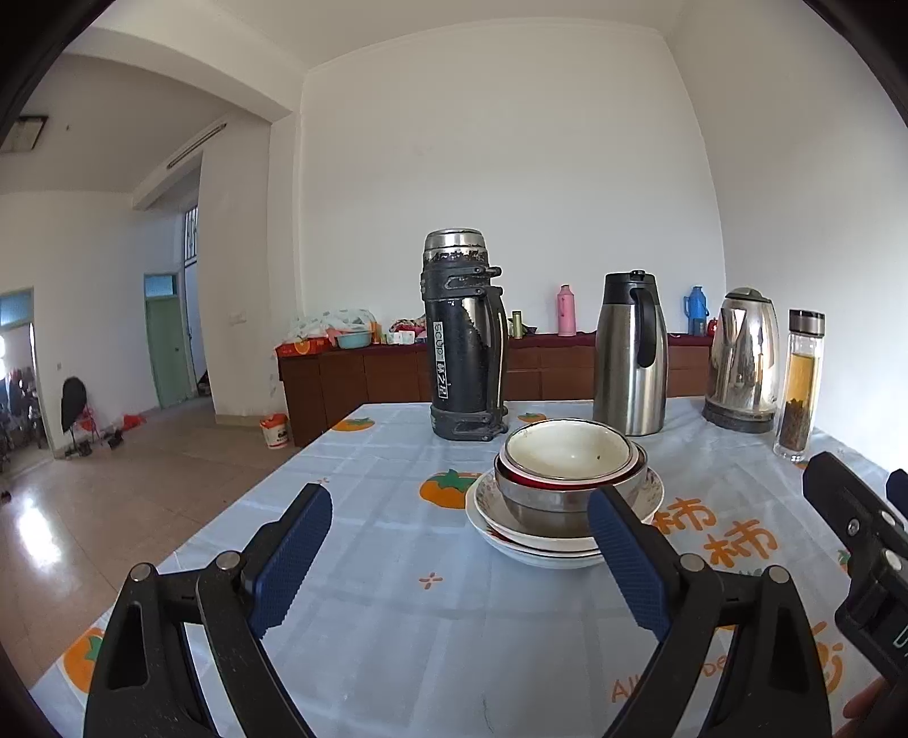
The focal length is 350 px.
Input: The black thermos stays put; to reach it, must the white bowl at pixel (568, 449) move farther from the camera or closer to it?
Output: farther
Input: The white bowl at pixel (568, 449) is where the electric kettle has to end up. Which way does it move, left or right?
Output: left
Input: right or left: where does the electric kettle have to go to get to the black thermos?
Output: left
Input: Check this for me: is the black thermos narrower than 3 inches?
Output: No.
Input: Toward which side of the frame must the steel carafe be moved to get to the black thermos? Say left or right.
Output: left
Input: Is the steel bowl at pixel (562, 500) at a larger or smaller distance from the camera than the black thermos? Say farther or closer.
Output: closer
